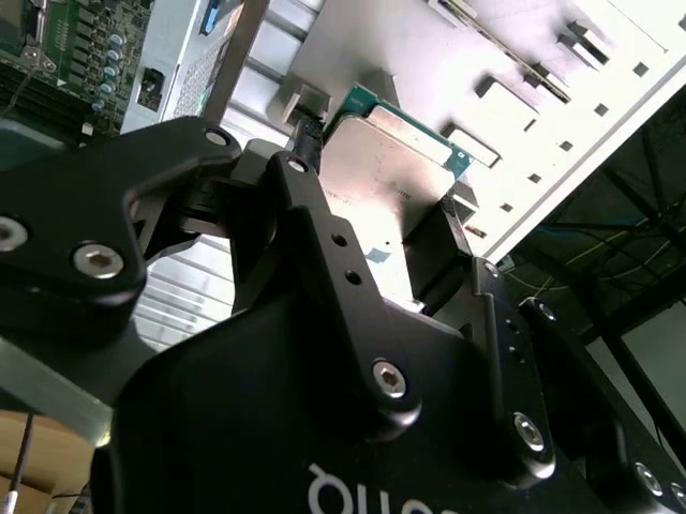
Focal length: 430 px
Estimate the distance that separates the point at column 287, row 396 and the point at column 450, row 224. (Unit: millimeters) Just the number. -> 94
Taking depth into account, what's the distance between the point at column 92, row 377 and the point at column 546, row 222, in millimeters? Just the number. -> 1460
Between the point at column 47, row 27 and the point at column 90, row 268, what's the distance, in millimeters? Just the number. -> 357
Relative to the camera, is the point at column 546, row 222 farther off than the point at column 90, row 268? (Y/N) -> Y.
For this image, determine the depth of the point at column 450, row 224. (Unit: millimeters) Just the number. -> 142
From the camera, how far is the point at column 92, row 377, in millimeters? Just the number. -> 60
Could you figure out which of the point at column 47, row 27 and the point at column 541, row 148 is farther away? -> point at column 541, row 148
